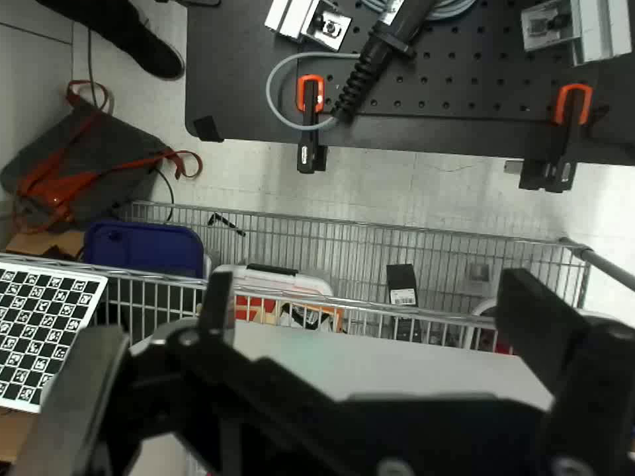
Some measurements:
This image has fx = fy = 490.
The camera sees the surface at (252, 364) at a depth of 95mm.
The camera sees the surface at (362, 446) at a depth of 73mm.
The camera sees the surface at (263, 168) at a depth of 1456mm.
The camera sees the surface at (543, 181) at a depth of 559mm.
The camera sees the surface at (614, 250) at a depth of 1348mm.
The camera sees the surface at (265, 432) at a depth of 85mm.
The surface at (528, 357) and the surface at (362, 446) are 91mm apart.
